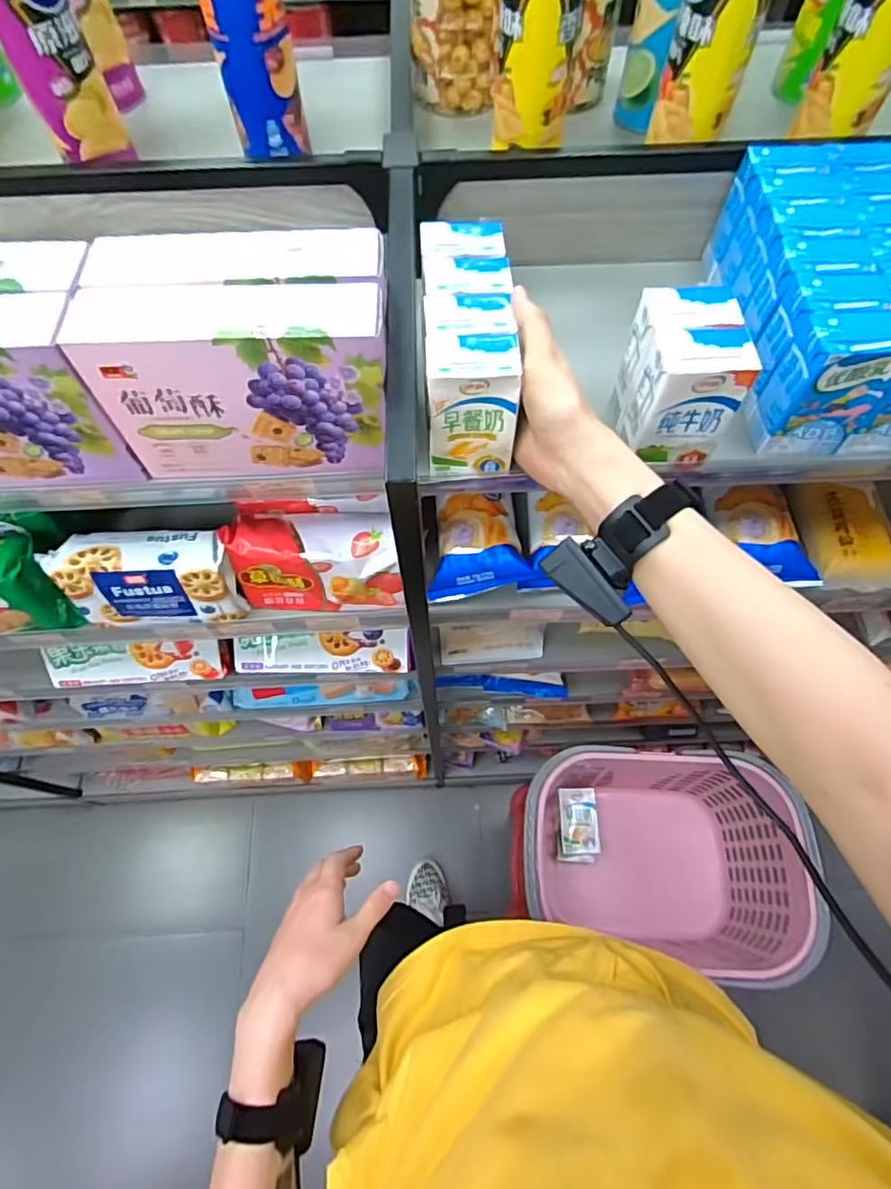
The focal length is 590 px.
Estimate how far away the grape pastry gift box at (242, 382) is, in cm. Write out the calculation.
Endpoints: (57, 342), (383, 334)
Real size ≈ 23.8 cm
Size in pixels = sqrt((383 - 57)^2 + (342 - 334)^2) = 326 px
Distance = focal length * real size / size in pixels = 590 * 23.8 / 326 = 43.1 cm
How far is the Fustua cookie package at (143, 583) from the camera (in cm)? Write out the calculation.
Endpoints: (45, 574), (234, 571)
Real size ≈ 18.4 cm
Size in pixels = sqrt((234 - 45)^2 + (574 - 571)^2) = 189 px
Distance = focal length * real size / size in pixels = 590 * 18.4 / 189 = 57.4 cm
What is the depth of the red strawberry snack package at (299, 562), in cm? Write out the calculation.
Endpoints: (230, 564), (397, 561)
Real size ≈ 16.6 cm
Size in pixels = sqrt((397 - 230)^2 + (564 - 561)^2) = 167 px
Distance = focal length * real size / size in pixels = 590 * 16.6 / 167 = 58.6 cm
